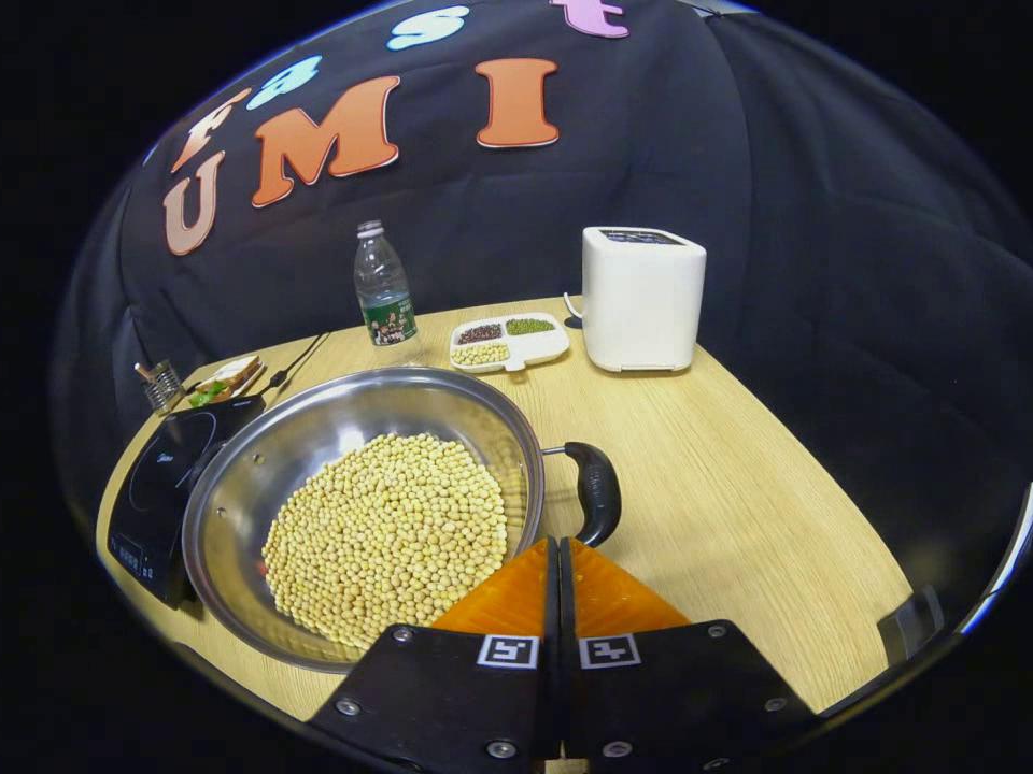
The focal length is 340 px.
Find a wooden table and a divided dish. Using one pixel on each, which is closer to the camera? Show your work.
Wooden table: at (725, 505), depth ≈ 22.0 cm
Divided dish: at (510, 342), depth ≈ 44.0 cm
Depths: 22.0 < 44.0
Closer to the camera: wooden table
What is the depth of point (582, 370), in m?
0.40
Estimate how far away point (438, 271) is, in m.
0.63
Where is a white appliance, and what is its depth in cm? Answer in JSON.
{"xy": [641, 299], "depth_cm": 32.2}
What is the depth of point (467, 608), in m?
0.08
